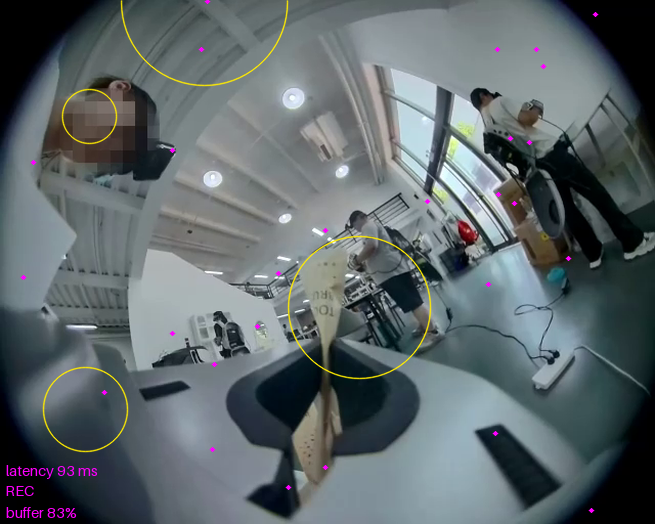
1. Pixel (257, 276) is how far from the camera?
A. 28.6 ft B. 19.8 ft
A
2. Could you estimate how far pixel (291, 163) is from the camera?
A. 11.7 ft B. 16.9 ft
B
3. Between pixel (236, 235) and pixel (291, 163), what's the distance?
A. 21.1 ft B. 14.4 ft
B
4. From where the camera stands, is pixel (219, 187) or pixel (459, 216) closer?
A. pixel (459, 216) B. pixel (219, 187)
A
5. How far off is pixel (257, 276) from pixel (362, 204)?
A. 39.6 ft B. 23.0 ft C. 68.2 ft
B
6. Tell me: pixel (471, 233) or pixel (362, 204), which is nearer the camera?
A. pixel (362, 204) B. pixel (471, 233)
B
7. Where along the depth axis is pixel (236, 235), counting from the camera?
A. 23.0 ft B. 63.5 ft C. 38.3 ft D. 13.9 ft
A
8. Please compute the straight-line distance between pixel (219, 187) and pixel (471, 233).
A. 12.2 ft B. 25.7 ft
B
